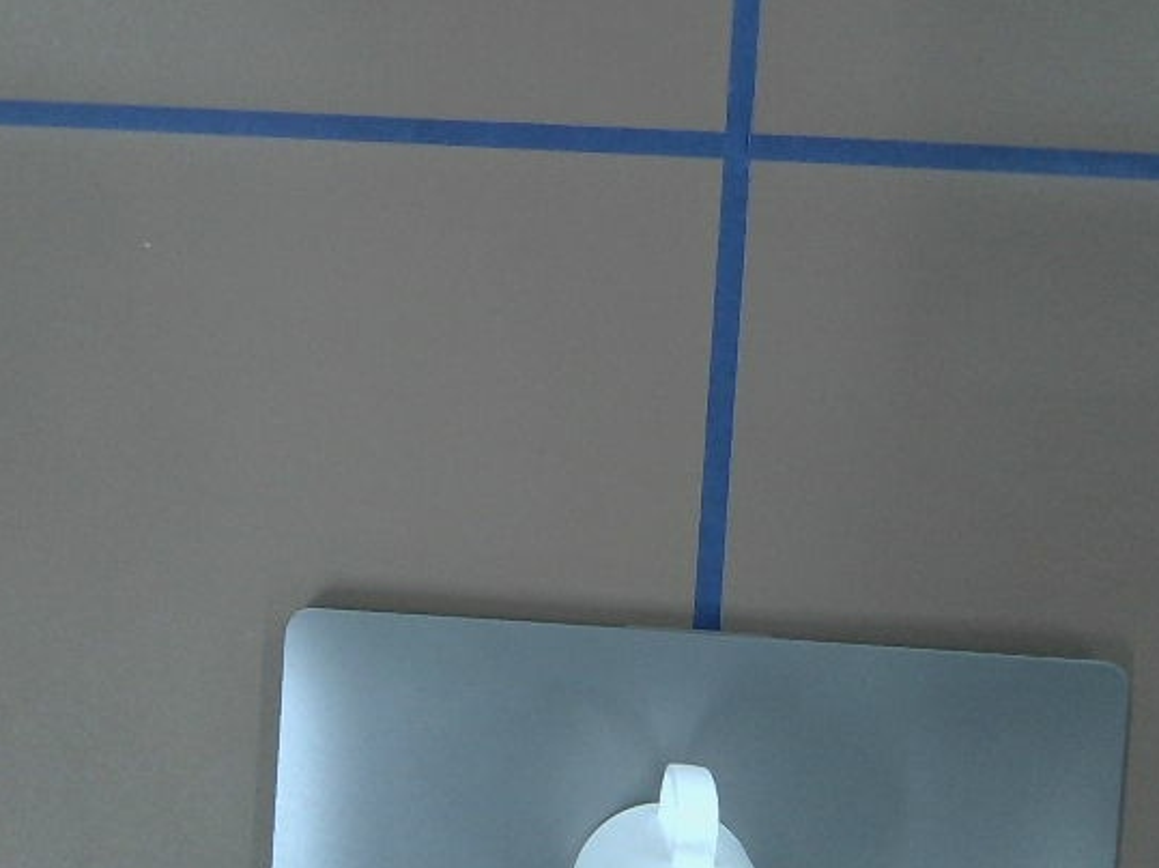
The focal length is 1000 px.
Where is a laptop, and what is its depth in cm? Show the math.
Position in the image: (435, 772)
Opposite edges: (278, 763), (1121, 814)
Size in pixels = sqrt((1121 - 278)**2 + (814 - 763)**2) = 845 px
Physical size ~ 30.8 cm
Depth = focal length * physical size / size in pixels = 1000 * 30.8 / 845 = 36.4 cm
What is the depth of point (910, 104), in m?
0.369
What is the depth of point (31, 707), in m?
0.391
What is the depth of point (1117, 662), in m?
0.368
